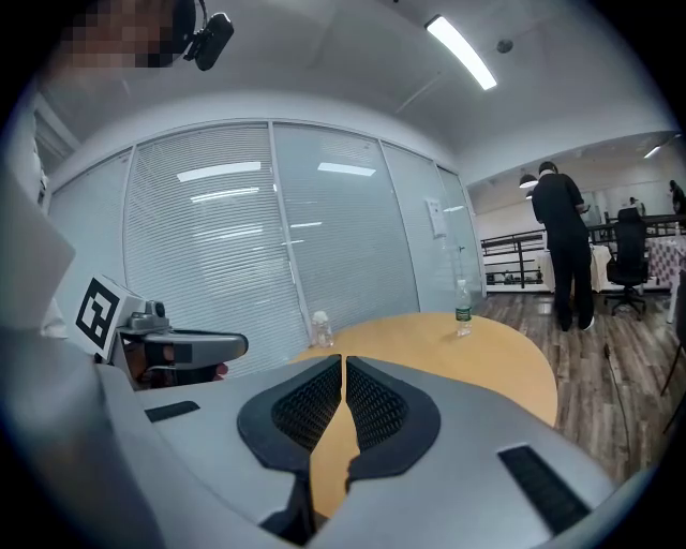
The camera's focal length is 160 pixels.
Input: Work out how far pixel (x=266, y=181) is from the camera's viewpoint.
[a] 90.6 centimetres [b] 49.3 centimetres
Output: [a]
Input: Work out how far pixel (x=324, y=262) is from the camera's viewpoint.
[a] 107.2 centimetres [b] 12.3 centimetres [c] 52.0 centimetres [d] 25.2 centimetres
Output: [a]
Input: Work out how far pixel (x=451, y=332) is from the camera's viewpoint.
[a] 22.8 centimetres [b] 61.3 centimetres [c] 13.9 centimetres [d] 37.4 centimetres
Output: [b]
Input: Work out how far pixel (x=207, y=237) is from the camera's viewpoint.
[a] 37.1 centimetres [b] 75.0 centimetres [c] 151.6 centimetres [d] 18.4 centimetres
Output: [b]
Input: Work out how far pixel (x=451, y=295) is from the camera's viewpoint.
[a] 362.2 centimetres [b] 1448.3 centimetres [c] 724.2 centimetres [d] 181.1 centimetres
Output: [d]
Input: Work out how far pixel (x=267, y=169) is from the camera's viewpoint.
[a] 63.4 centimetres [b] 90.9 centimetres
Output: [b]
